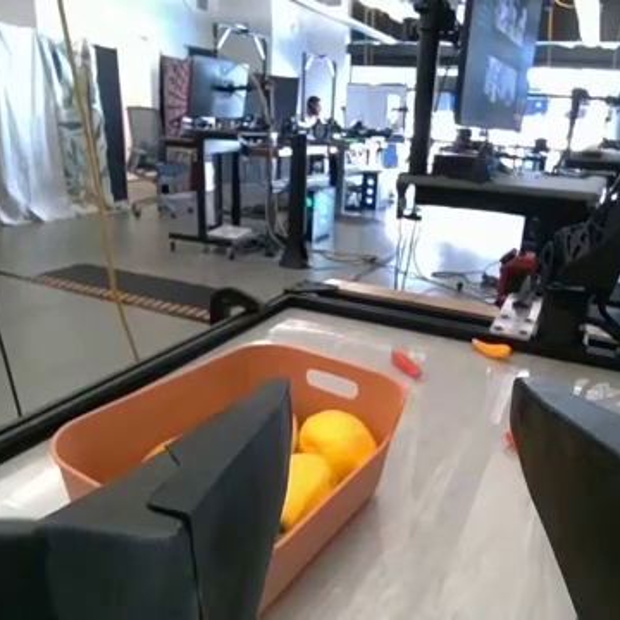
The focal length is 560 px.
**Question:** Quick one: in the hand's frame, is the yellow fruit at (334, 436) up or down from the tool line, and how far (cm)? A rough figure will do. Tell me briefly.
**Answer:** Nudge it 16 cm down.

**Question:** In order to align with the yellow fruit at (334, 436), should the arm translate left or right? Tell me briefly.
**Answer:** The yellow fruit at (334, 436)? left.

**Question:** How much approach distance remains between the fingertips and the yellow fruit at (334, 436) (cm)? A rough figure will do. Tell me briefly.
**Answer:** 24 cm more.

